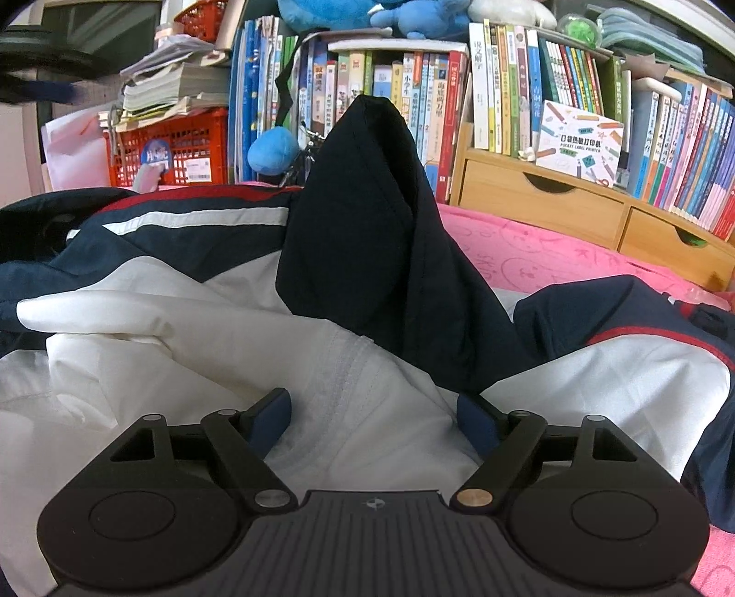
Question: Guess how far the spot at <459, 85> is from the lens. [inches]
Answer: ~14.8 in

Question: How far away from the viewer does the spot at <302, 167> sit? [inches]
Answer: ~18.8 in

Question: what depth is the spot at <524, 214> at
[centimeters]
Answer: ~41.3 cm

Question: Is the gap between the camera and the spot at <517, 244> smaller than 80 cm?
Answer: yes

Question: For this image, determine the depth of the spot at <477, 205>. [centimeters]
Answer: ~43.2 cm

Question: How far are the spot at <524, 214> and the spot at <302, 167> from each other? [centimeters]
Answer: ~32.5 cm

